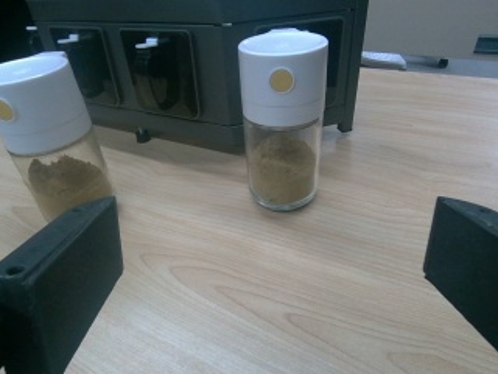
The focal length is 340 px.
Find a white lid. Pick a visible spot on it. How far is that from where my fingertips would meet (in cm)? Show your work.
Where the fingertips would meet: at (268, 206), depth ~ 11.2 cm
White lid: at (25, 89), depth ~ 20.1 cm
Forward = object depth - fingertip depth = 20.1 - 11.2 = 8.9 cm
Right of the fingertips ~ -13.8 cm
Down from the fingertips ~ -6.5 cm
Total distance = sqrt(forward**2 + right**2 + down**2) = sqrt(8.9**2 + (-13.8)**2 + (-6.5)**2) = 17.7 cm
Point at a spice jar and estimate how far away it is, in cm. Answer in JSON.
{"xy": [282, 55], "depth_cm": 20.3}
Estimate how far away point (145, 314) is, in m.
0.207
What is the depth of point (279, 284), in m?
0.218
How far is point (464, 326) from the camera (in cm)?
18.8
